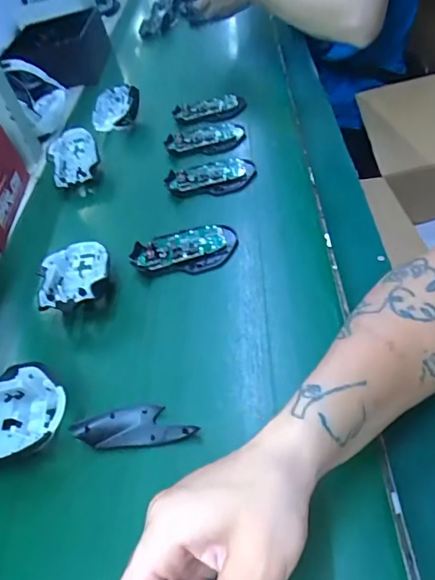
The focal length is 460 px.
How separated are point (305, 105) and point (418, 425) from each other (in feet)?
1.809

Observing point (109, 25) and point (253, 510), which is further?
point (109, 25)

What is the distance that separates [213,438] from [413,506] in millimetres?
145

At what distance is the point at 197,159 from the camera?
0.638 meters

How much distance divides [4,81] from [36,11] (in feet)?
2.495

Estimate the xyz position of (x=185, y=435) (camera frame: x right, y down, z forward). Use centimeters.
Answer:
(-2.5, 11.3, 35.7)

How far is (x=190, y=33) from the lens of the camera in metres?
1.059

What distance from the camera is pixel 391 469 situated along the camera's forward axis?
0.315 meters

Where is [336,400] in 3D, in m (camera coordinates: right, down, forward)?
(0.068, 0.064, 0.264)

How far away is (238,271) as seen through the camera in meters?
0.478

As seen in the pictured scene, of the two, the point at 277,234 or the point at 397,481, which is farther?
the point at 277,234

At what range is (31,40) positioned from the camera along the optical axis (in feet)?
3.252

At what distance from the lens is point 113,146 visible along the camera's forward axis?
0.716 meters

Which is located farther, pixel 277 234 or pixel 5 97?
pixel 5 97

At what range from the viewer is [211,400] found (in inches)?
15.08

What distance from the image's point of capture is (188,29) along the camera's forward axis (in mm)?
1055

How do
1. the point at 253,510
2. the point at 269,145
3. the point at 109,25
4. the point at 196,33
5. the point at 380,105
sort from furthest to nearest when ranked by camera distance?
the point at 109,25
the point at 196,33
the point at 380,105
the point at 269,145
the point at 253,510

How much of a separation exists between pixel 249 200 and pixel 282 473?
0.393 metres

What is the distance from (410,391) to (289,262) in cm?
21.1

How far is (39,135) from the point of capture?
77.3 centimetres

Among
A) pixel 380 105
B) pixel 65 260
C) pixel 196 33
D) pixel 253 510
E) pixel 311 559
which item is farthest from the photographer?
pixel 196 33

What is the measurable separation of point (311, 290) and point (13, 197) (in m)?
0.446

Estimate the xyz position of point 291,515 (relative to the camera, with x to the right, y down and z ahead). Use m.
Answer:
(0.035, 0.107, 0.218)
